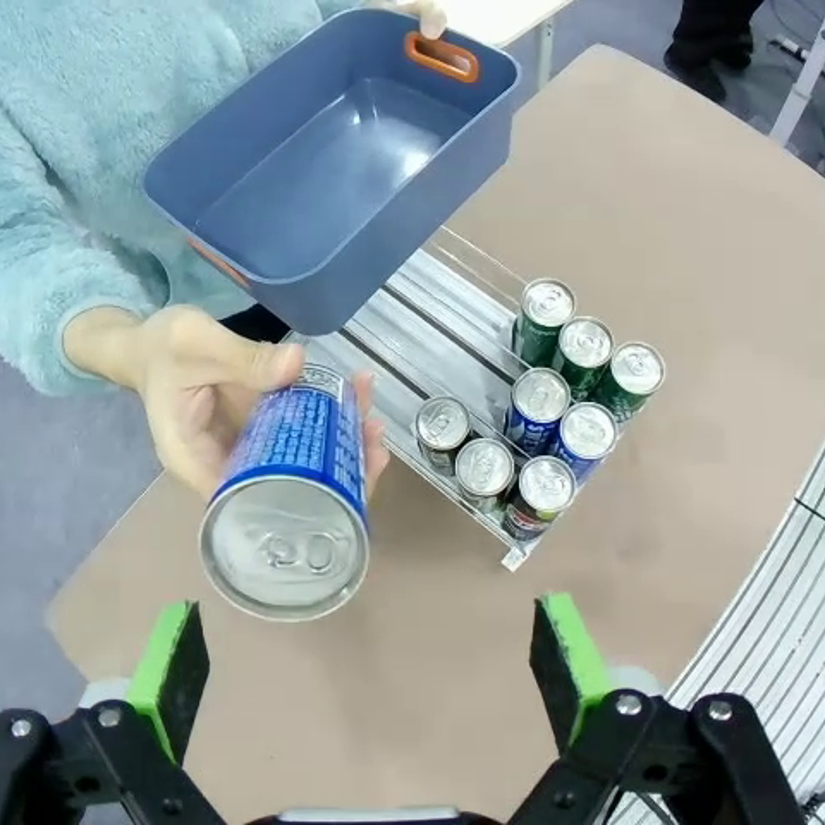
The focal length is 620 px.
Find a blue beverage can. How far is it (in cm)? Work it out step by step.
Position in the image: (586, 430)
Edges: (563, 460), (608, 410)
Size in the image = √((608 - 563)² + (460 - 410)²) = 67 px
Physical size ≈ 6.0 cm
Depth = focal length × physical size / size in the image = 620 × 6.0 / 67 = 55.5 cm
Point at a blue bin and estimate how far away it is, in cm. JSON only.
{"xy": [323, 171], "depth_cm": 52.4}
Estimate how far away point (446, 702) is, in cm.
59.3
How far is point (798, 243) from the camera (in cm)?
69.2
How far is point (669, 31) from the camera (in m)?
2.015
